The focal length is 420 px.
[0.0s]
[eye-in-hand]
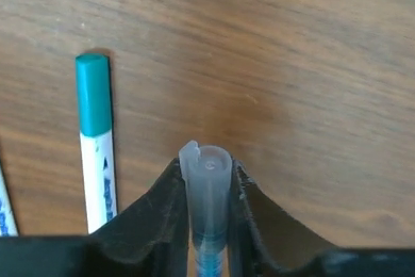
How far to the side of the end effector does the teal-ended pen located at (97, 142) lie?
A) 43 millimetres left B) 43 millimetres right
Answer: A
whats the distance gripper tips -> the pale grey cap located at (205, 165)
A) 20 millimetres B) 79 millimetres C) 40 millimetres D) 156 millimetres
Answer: A
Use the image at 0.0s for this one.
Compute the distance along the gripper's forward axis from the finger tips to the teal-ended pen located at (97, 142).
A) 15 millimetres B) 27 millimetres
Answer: A
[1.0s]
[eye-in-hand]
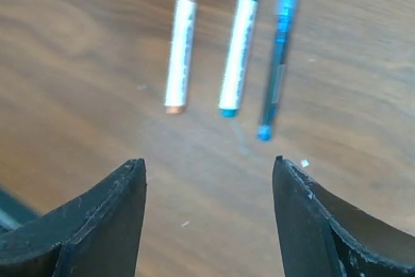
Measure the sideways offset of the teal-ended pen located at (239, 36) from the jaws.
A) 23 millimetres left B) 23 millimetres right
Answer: B
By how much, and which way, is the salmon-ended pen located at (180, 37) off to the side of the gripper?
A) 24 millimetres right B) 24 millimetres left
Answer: B
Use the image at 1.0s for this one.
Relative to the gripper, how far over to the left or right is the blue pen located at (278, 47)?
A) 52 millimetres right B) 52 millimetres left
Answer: A
